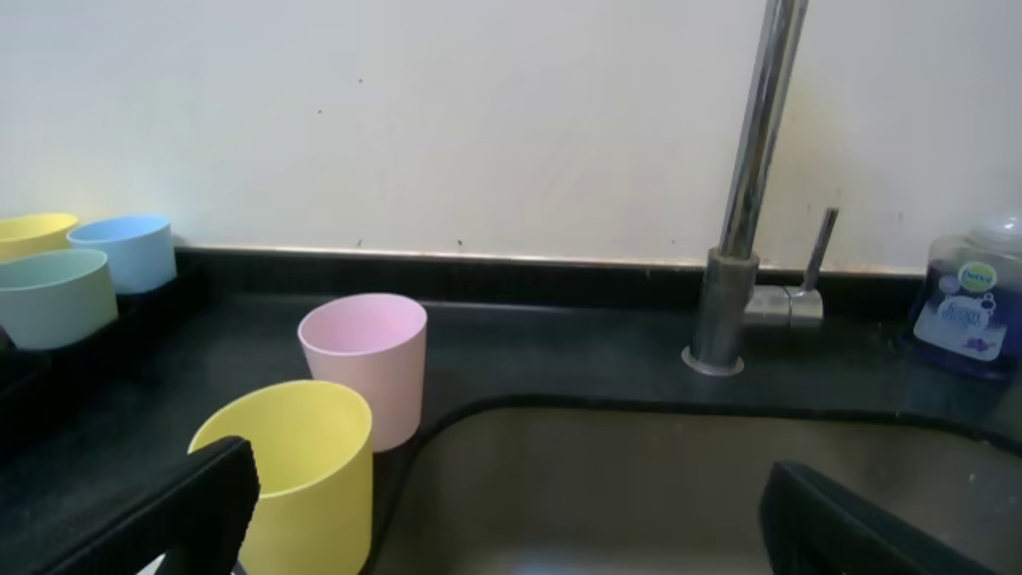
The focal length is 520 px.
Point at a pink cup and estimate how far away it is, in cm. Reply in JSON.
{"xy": [366, 360], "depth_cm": 29.5}
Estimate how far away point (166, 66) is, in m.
0.460
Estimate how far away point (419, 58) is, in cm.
44.1
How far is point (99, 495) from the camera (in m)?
0.306
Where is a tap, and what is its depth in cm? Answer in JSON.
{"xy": [751, 190], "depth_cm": 38.3}
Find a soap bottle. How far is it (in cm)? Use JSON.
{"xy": [974, 304], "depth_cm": 41.5}
